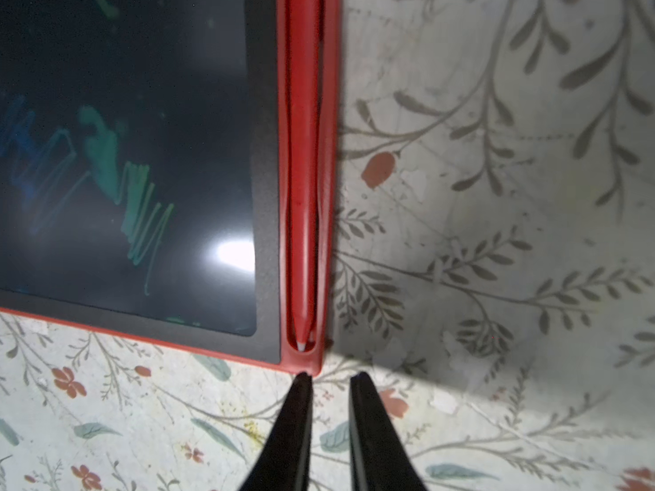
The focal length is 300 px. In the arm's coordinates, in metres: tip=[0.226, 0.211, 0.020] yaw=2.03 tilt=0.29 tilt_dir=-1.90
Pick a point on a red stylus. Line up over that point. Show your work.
Red stylus: pixel (302, 58)
Going straight down, the gripper lands at: (344, 362)
Gap right in the image: about -0.011 m
Gap up in the image: about 0.091 m
Image right, in the arm's axes = (cos(yaw), sin(yaw)) = (cos(2.03), sin(2.03)) = (-0.443, 0.896)
Image up, in the arm's axes = (-sin(yaw), cos(yaw)) = (-0.896, -0.443)
Move = gap right * image right + gap up * image up = -0.011 * (-0.443, 0.896) + 0.091 * (-0.896, -0.443) = (-0.077, -0.050) m
New position = tip + move = (0.226, 0.211) + (-0.077, -0.050) = (0.149, 0.161) m
Length of the move = sqrt((-0.077)^2 + (-0.050)^2) = 0.092 m
Lined up already (within 0.02 m)? 0.092 >= 0.02, so no
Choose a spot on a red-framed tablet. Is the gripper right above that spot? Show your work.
Red-framed tablet: pixel (71, 230)
Going straight down, the gripper lands at: (344, 362)
Gap right in the image: about -0.102 m
Gap up in the image: about 0.040 m
Image right, in the arm's axes = (cos(yaw), sin(yaw)) = (cos(2.03), sin(2.03)) = (-0.443, 0.896)
Image up, in the arm's axes = (-sin(yaw), cos(yaw)) = (-0.896, -0.443)
Move = gap right * image right + gap up * image up = -0.102 * (-0.443, 0.896) + 0.040 * (-0.896, -0.443) = (0.009, -0.109) m
New position = tip + move = (0.226, 0.211) + (0.009, -0.109) = (0.235, 0.102) m
Length of the move = sqrt(0.009^2 + (-0.109)^2) = 0.109 m
Lined up (within 0.02 m)? 0.109 >= 0.02, so no
